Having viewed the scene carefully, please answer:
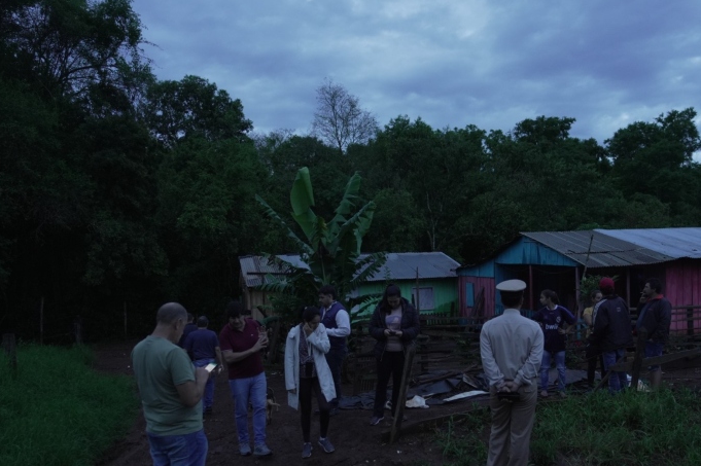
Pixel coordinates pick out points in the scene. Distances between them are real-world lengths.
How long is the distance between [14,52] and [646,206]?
2803 centimetres

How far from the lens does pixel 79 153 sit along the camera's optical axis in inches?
827

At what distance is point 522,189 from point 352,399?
62.4ft

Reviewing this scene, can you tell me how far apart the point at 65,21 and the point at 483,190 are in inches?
661

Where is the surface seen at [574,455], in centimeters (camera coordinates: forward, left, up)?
(572, -225, -222)

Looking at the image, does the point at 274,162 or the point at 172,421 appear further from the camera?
the point at 274,162

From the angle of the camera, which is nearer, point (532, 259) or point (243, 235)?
point (532, 259)

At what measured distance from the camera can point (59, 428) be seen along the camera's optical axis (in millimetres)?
7297

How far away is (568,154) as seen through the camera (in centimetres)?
3395

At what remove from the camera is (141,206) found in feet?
74.2

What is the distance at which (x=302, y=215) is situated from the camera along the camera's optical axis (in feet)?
38.5

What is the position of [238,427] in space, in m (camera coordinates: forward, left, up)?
(6.66, 1.25, -2.18)

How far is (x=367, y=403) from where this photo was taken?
874 cm

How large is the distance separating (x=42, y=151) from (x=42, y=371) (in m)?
10.6

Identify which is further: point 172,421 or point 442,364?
point 442,364

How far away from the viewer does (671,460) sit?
537 cm

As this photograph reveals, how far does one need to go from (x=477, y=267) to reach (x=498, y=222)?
4669 mm

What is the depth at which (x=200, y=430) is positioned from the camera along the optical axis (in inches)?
168

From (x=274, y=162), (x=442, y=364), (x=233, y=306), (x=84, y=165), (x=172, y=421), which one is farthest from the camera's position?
(x=274, y=162)

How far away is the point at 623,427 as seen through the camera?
6184 mm

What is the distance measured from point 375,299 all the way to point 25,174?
40.4 ft

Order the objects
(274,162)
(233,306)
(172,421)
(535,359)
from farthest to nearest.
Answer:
(274,162), (233,306), (535,359), (172,421)

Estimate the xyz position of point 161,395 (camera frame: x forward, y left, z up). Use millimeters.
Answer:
(4132, 1295, -1121)
